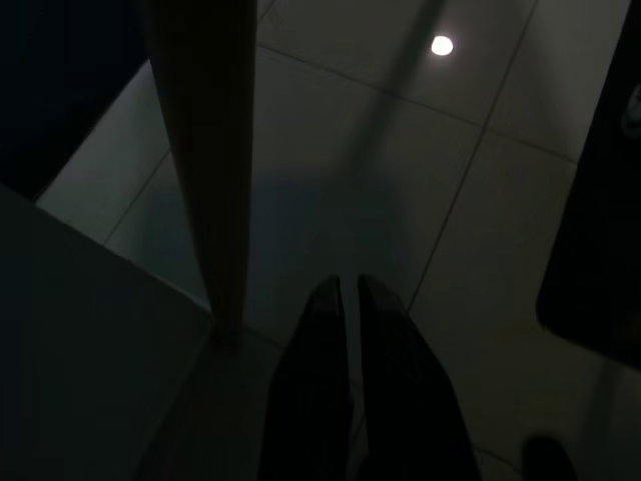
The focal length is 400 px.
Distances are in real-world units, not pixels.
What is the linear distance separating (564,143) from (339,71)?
20.18 inches

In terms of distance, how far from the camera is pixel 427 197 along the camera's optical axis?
81.4 cm

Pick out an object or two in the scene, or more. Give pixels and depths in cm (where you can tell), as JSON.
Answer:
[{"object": "table leg", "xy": [204, 150]}, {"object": "tiled floor", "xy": [401, 179], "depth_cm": 82.8}]

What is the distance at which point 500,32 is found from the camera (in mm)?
930

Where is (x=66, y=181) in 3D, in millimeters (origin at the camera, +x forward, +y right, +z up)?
(846, -539, 127)

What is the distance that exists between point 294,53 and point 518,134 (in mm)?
529

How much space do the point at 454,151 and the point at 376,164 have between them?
0.555 feet

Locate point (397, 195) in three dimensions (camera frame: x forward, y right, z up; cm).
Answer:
(81.6, 15.6, 9.2)

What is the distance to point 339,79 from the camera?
0.90 meters

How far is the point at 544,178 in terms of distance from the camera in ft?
2.70

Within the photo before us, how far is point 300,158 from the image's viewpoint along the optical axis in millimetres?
846

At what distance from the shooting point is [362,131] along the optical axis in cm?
86.3

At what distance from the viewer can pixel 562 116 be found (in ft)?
2.82

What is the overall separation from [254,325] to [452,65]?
2.344 ft

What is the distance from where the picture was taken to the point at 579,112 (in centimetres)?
86.2
